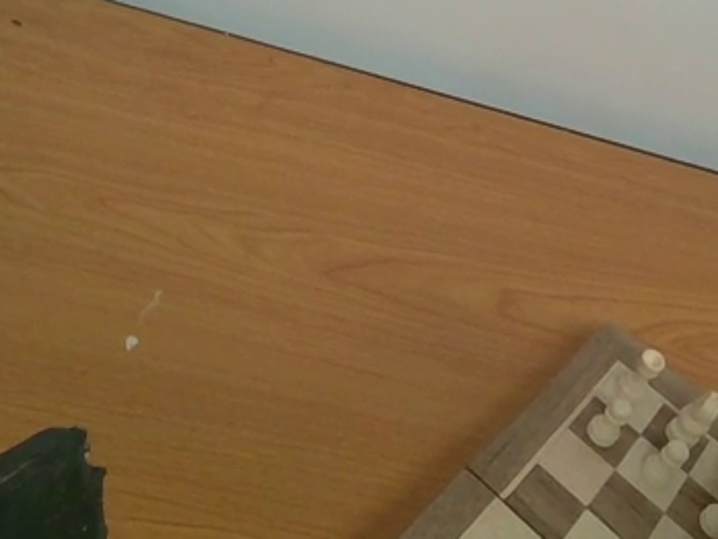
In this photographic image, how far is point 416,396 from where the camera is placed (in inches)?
17.27

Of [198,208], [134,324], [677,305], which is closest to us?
[134,324]

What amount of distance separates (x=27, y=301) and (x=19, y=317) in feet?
0.03

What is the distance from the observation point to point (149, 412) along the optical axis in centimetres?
40.1

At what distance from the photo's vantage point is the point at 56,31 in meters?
0.57

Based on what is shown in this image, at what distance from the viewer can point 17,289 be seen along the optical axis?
430 millimetres

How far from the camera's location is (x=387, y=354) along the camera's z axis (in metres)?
0.45

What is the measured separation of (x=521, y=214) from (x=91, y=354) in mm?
291

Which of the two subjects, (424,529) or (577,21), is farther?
(577,21)

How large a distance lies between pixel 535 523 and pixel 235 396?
0.16 metres

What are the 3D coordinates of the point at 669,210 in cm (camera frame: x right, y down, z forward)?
(23.9, -4.4, 59.6)

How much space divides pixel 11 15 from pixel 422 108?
0.975 feet

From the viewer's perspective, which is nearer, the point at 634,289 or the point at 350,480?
the point at 350,480

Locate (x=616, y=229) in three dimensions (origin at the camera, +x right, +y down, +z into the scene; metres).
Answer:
(0.186, -0.029, 0.567)

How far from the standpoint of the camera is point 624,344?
18.17 inches

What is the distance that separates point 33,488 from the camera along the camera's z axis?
8.7 cm

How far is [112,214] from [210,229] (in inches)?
2.16

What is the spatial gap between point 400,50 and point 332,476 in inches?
14.18

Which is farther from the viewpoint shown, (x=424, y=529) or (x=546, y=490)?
(x=546, y=490)

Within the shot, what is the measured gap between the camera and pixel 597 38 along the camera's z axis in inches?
23.40

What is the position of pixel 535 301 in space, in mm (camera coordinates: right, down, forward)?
(112, 20, 502)

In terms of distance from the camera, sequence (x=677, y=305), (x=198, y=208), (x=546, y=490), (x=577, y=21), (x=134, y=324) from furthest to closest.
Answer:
(x=577, y=21) > (x=677, y=305) > (x=198, y=208) > (x=134, y=324) > (x=546, y=490)

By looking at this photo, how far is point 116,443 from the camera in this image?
1.272 ft
